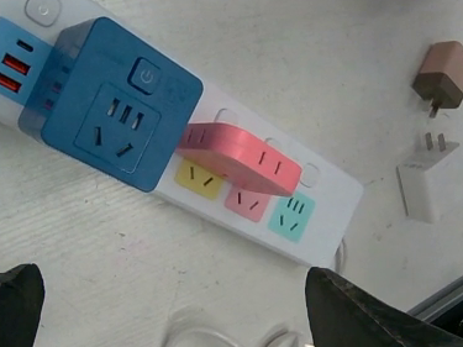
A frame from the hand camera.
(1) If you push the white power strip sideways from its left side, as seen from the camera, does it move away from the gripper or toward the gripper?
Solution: Away from the gripper
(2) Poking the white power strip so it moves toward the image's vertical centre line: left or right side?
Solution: Right
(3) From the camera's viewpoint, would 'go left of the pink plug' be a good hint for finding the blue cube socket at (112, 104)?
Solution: Yes
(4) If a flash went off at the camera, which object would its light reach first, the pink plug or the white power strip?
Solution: The pink plug
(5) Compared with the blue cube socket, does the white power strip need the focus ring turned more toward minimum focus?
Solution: No
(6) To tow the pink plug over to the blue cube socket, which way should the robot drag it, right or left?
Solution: Left
